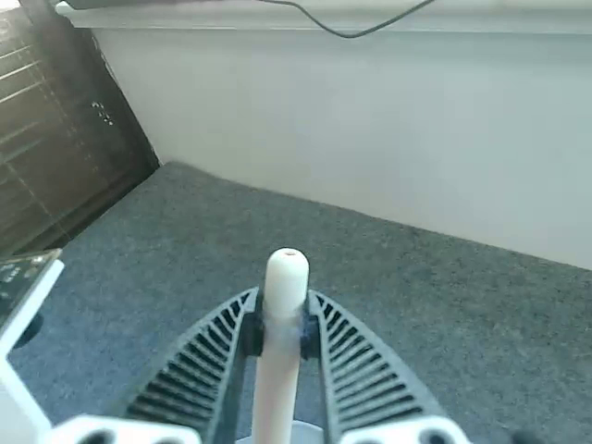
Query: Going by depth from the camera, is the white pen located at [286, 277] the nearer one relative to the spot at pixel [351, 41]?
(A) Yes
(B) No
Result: A
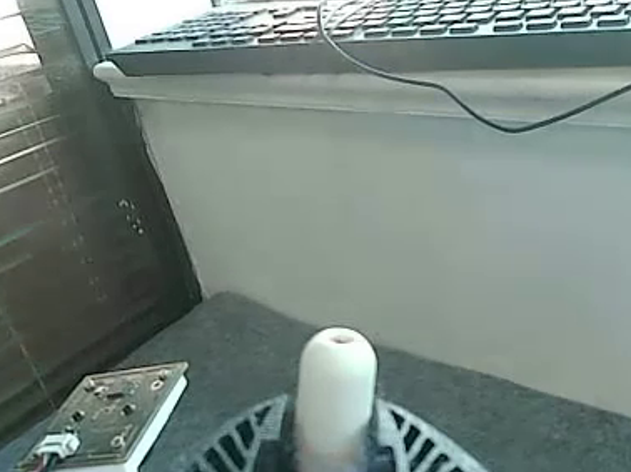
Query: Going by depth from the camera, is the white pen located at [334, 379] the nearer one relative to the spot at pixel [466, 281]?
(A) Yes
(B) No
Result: A
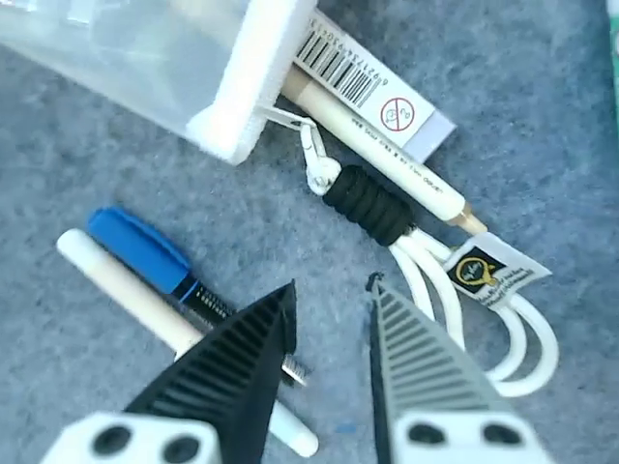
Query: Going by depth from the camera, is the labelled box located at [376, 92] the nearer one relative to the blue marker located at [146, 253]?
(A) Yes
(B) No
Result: A
